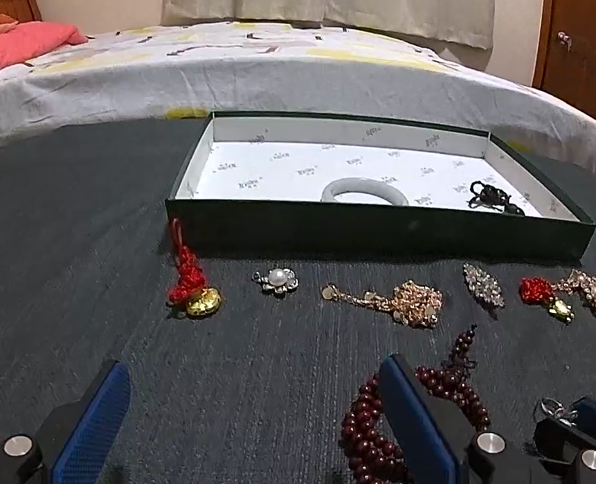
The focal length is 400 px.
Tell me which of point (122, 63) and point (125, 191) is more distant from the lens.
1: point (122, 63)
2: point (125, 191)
1: point (122, 63)
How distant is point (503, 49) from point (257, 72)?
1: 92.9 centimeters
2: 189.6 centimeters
2: 189.6 centimeters
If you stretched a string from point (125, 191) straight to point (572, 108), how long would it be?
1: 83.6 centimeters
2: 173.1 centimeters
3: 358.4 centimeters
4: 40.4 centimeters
1: 83.6 centimeters
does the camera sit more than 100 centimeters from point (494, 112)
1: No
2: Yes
1: No
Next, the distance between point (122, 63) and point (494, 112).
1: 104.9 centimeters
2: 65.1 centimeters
2: 65.1 centimeters
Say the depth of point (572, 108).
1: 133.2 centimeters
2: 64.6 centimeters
2: 64.6 centimeters
